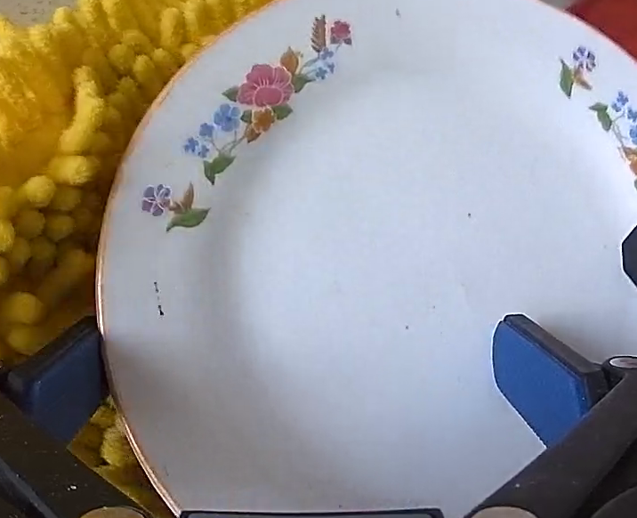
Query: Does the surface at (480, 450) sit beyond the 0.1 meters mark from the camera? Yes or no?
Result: Yes
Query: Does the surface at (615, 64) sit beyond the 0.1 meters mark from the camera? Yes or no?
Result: Yes
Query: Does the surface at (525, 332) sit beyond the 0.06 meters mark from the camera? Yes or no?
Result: Yes
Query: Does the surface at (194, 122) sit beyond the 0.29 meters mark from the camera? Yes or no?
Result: No
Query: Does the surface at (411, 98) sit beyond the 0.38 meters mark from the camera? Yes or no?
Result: No
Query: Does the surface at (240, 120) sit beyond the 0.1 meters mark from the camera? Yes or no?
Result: Yes
